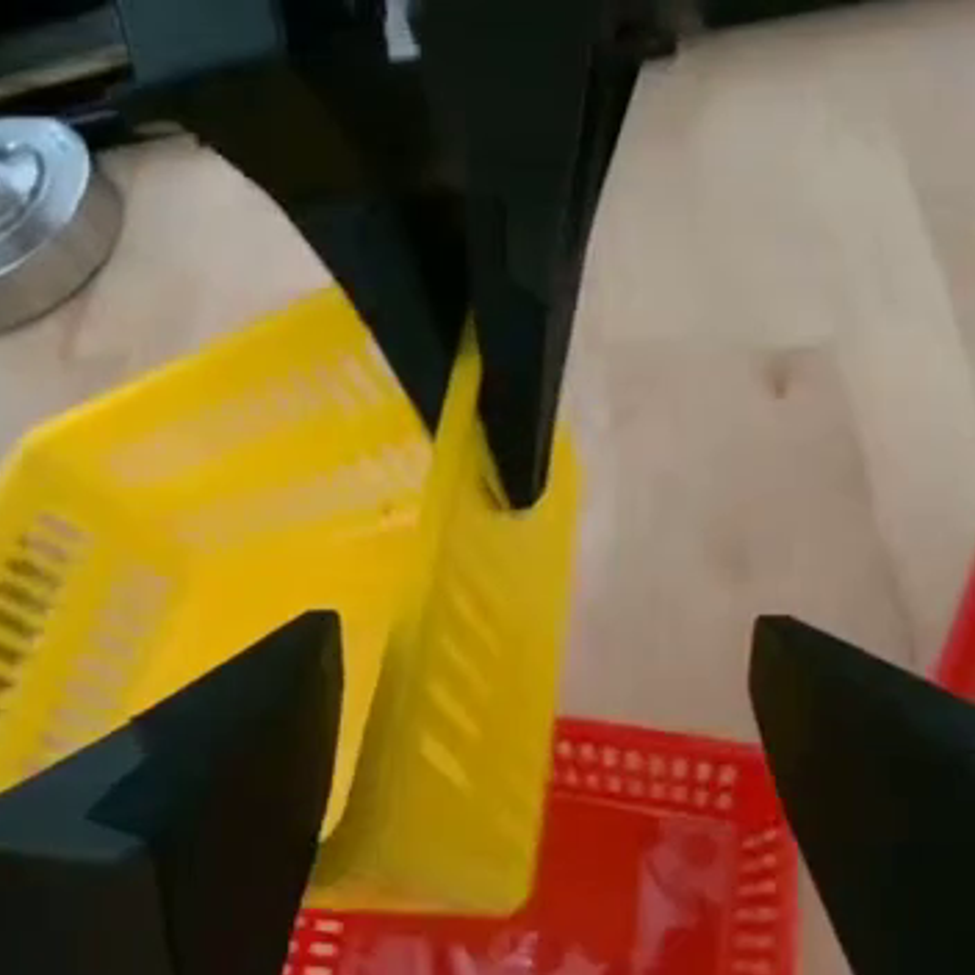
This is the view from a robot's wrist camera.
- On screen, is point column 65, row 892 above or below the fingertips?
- Point column 65, row 892 appears below the fingertips in the picture.
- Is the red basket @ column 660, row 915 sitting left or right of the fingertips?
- The red basket @ column 660, row 915? right.
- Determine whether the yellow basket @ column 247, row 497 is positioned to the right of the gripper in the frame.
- No
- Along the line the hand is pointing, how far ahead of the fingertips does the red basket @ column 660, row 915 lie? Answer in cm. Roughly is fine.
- Looks like 13 centimetres.
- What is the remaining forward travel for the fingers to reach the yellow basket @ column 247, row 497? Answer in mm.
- The yellow basket @ column 247, row 497 is 120 millimetres ahead.
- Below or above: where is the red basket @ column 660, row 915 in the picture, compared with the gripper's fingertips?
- In the picture, the red basket @ column 660, row 915 is below the gripper's fingertips.
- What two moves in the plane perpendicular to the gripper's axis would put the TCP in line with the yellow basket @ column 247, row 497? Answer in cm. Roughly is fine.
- Move 7 centimetres to the left and 2 centimetres down.
